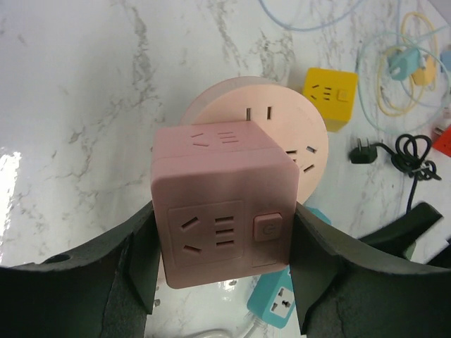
Input: Work out whether the yellow plug at pixel (329, 89) or the pink cube socket is the more distant one.
A) the yellow plug
B) the pink cube socket
Output: A
Input: Can you estimate how long the pink cube socket is?
A) 3.8 centimetres
B) 8.0 centimetres
Output: B
Input: What width must the gripper clear to close on the pink cube socket?
A) 5.7 centimetres
B) 8.8 centimetres
Output: A
Input: Give an estimate of the distance between the yellow plug at pixel (329, 89) and the pink cube socket at pixel (224, 181).
A) 48.1 centimetres
B) 26.5 centimetres
C) 14.6 centimetres
D) 87.2 centimetres
Output: B
